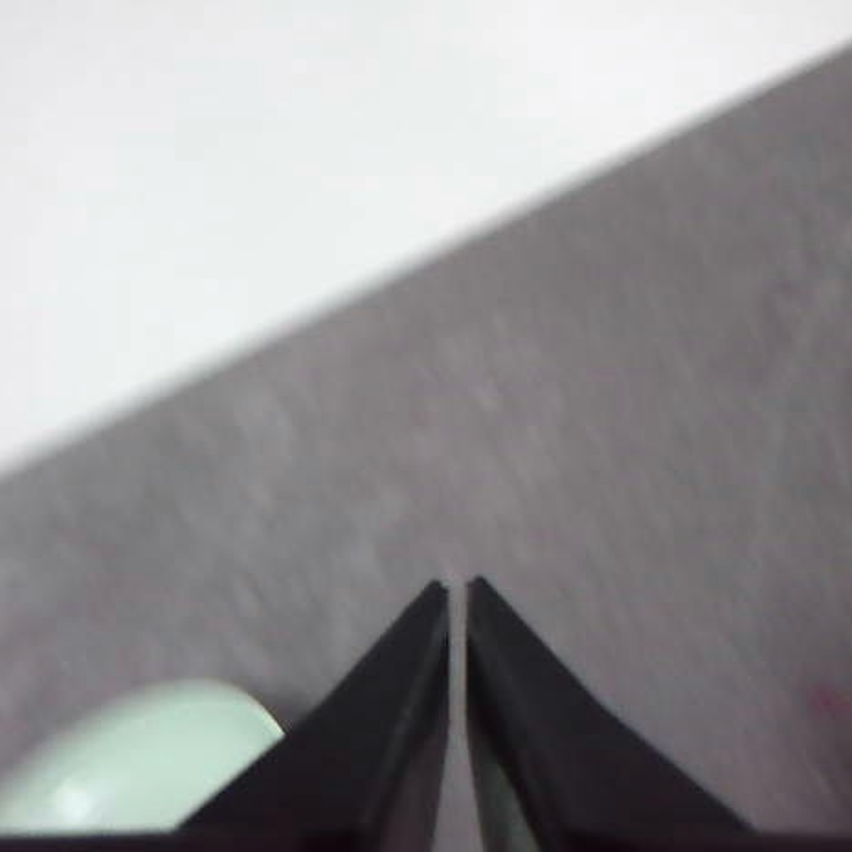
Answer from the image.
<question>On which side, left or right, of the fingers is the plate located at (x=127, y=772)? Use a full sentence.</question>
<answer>For alignment with the plate located at (x=127, y=772), the direction of travel is left.</answer>
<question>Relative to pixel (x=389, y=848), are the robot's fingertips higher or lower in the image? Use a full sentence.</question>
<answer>The robot's fingertips are higher in the image.</answer>
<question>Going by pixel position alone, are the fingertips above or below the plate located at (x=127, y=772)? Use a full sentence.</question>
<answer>In the photo, the fingertips are above the plate located at (x=127, y=772).</answer>
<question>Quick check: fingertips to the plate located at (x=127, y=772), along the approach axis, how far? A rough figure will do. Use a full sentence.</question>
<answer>Along the gripper's pointing direction, the plate located at (x=127, y=772) lies ahead of the fingertips by 17 cm.</answer>
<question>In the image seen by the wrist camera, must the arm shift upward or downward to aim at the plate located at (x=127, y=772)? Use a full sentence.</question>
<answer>For the jaws to point directly at the plate located at (x=127, y=772), the camera frame direction is down.</answer>
